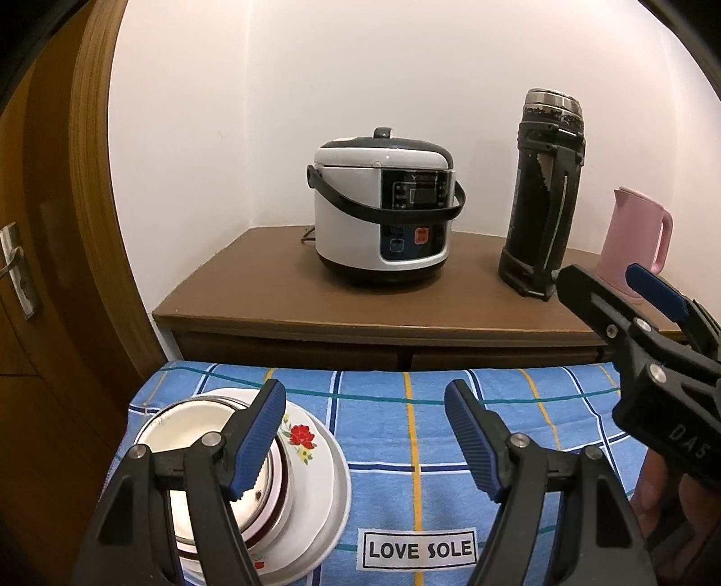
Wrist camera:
Query: Point to the rice cooker, then give the depth in cm.
Result: (383, 217), 32.1 cm
Query: Point to the brown cabinet.
Result: (271, 289)
Query: Please verify whether the lens is less than 40 cm from the white plate seen at (325, 455). Yes or no?
Result: Yes.
Query: Depth estimate for the tall black flask, please. [cm] Tell me briefly.
Result: Approximately 31.4 cm.
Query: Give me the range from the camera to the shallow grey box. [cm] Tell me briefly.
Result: This photo doesn't show any shallow grey box.
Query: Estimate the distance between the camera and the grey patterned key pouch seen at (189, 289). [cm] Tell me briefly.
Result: I can't spot any grey patterned key pouch.
